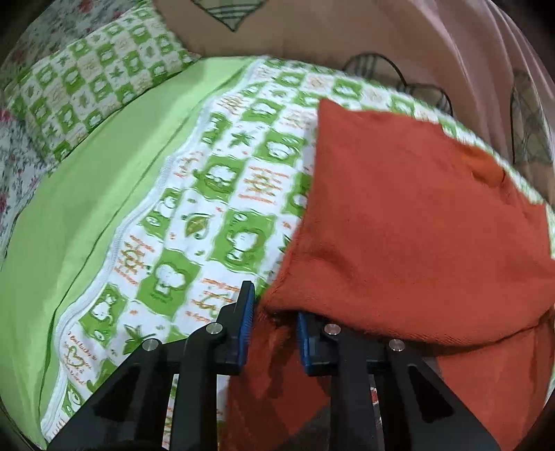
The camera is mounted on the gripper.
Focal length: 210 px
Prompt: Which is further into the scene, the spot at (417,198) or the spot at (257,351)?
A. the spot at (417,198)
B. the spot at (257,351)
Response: A.

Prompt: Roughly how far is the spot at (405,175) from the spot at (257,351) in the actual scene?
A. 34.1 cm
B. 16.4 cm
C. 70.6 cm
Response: B.

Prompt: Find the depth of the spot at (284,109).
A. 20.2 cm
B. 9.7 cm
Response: A.

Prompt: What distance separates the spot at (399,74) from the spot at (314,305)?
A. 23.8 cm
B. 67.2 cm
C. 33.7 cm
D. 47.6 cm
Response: C.

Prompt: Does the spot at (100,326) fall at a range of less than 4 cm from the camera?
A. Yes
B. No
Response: B.

